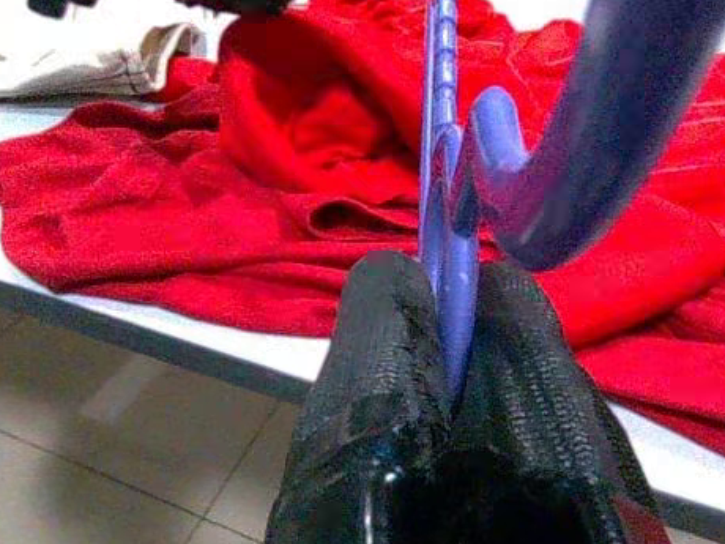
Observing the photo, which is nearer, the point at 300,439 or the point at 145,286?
the point at 300,439

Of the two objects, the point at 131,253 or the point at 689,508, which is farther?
the point at 131,253

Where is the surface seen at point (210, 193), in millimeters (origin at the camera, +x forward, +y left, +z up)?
(267, 64, 33)

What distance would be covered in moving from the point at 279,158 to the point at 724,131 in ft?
0.742

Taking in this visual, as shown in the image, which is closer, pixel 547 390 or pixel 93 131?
pixel 547 390

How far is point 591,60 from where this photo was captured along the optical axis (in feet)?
0.151

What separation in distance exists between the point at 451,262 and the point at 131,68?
33.9 centimetres

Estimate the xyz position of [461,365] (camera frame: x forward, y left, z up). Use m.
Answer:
(0.071, -0.011, -0.010)

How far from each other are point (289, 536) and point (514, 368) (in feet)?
0.089

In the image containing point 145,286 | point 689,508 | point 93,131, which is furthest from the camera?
point 93,131

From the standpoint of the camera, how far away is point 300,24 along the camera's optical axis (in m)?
0.268

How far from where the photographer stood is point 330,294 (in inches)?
8.72

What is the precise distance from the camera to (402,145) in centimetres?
28.0

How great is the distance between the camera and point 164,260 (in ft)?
0.765

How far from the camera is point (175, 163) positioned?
28.9cm

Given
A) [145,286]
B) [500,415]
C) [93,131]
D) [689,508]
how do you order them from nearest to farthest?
[500,415] < [689,508] < [145,286] < [93,131]

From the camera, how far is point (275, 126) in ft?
0.902

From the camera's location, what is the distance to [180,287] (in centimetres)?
22.8

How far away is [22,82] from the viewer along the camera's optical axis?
1.159ft

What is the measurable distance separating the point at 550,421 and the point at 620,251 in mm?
181

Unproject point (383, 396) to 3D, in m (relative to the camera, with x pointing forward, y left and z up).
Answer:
(0.061, -0.002, -0.012)

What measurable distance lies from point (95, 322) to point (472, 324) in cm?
18.7
